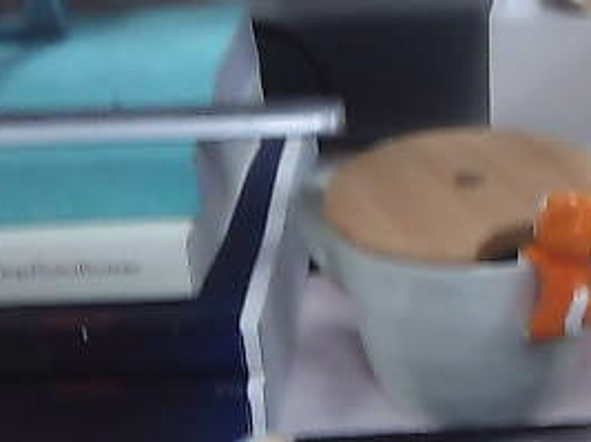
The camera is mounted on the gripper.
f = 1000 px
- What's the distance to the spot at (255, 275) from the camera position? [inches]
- It's 14.7 in away.
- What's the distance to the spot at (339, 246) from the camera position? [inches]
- It's 13.4 in away.
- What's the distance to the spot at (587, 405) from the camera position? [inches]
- It's 14.1 in away.
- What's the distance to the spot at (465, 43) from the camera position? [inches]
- It's 22.4 in away.
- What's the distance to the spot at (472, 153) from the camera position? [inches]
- It's 14.8 in away.
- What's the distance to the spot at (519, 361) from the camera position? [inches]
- It's 13.1 in away.
